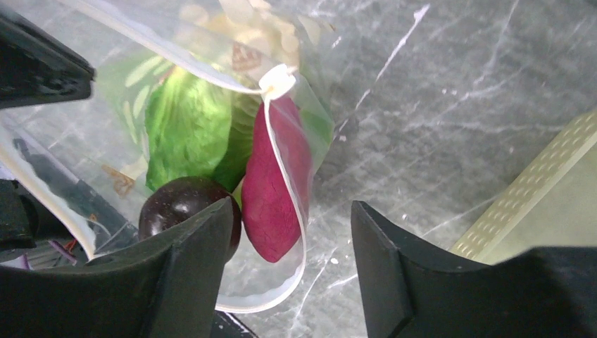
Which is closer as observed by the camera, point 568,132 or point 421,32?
point 568,132

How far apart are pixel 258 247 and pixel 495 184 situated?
10.44 inches

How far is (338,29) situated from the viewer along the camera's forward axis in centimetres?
35.9

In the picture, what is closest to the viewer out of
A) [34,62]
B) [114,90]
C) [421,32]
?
[34,62]

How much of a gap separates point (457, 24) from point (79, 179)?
52.5 centimetres

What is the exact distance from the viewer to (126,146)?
0.413m

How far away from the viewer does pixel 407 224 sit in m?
0.341

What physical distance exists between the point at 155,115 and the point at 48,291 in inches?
8.61

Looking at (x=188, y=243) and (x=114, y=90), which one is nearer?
(x=188, y=243)

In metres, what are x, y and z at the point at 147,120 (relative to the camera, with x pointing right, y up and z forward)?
(-0.128, 0.039, 0.249)

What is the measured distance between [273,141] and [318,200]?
198 millimetres

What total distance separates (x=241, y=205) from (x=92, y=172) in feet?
1.073

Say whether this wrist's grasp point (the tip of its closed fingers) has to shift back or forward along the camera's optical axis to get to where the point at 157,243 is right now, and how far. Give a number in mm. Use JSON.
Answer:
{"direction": "back", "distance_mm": 60}

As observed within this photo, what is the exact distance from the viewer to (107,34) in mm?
421

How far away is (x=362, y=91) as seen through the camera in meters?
0.353

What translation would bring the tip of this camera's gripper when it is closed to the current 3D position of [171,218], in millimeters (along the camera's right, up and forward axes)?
(-75, -12, 36)

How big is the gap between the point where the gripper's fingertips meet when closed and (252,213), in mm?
63

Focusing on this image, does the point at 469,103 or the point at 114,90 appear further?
the point at 114,90

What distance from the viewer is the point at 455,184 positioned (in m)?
0.332

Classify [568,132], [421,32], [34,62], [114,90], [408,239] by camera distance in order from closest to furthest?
[408,239] → [34,62] → [568,132] → [421,32] → [114,90]

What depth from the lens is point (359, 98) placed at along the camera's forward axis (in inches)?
13.91

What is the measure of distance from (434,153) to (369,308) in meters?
0.266

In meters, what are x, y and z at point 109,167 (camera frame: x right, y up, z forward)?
(-0.268, 0.001, 0.417)

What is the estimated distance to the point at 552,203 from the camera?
12.27 inches

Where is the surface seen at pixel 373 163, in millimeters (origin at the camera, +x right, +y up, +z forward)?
(79, 5, 349)

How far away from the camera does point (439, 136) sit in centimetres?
33.6

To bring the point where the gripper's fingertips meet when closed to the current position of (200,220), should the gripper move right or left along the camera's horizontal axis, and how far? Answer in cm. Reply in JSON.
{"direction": "left", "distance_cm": 3.2}
